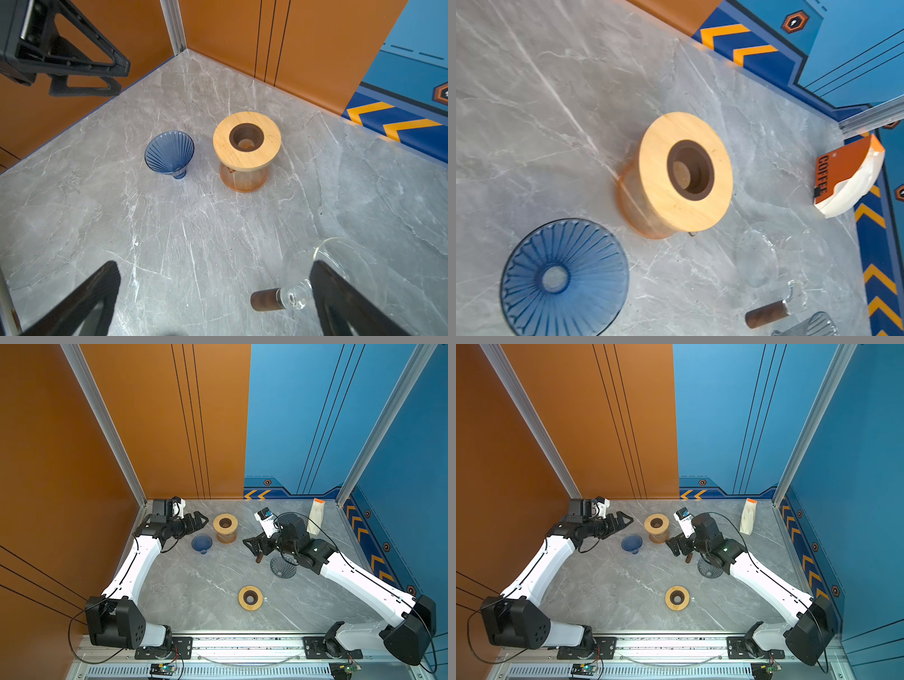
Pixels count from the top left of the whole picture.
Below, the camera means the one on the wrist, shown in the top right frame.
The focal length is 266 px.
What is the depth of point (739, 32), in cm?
48.8
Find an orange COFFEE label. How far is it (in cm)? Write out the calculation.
Location: (848, 176)
Opposite edges: (836, 149), (859, 199)
Size in the image = sqrt((859 - 836)**2 + (199 - 149)**2) = 55 px
Actual size ~ 11.8 cm
Depth = focal length * actual size / size in the image = 266 * 11.8 / 55 = 57.1 cm
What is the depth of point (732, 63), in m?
0.561
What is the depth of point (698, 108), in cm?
44.4
